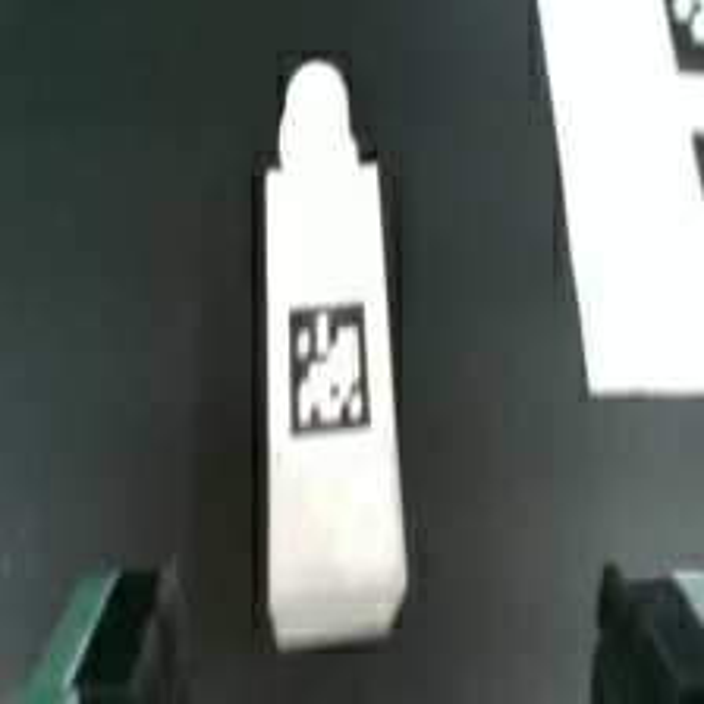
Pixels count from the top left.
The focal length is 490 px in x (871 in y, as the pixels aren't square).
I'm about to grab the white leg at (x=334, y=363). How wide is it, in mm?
30 mm
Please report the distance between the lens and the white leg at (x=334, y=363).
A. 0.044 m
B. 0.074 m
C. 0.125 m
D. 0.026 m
C
